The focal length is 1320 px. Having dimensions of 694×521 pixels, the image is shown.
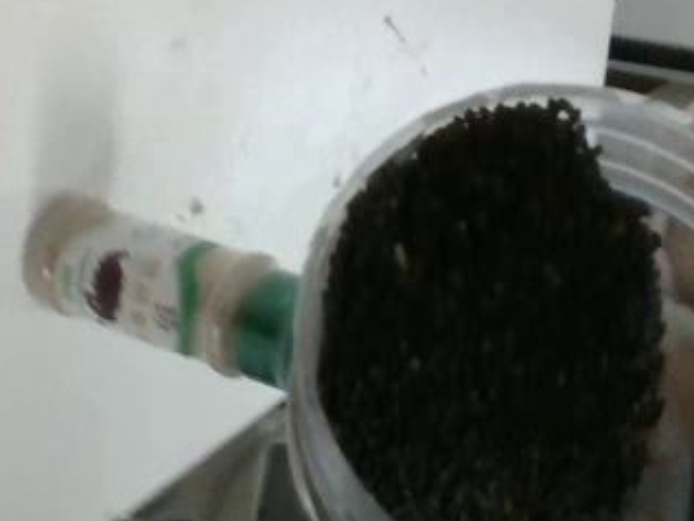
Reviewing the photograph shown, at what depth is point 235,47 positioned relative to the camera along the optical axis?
478 mm

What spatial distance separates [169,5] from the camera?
44.2 cm

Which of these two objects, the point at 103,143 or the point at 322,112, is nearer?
the point at 103,143

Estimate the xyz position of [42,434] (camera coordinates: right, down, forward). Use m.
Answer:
(-0.101, 0.058, 0.435)

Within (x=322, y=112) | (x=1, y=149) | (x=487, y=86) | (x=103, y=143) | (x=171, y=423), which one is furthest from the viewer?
(x=487, y=86)

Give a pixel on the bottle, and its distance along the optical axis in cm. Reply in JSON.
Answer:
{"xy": [154, 290], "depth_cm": 38.7}

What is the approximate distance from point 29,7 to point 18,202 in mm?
58

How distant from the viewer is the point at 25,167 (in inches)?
15.78

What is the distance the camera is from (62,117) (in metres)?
0.410

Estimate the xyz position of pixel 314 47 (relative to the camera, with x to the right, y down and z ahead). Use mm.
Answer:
(-13, -83, 523)

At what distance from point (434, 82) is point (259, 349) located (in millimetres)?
278

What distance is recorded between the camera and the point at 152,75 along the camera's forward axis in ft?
1.451

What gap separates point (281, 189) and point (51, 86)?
142 millimetres

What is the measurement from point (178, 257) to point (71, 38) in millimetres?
76

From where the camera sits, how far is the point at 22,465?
43.0 cm

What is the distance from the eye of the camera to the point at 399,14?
577 millimetres

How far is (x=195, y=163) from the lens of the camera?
473mm
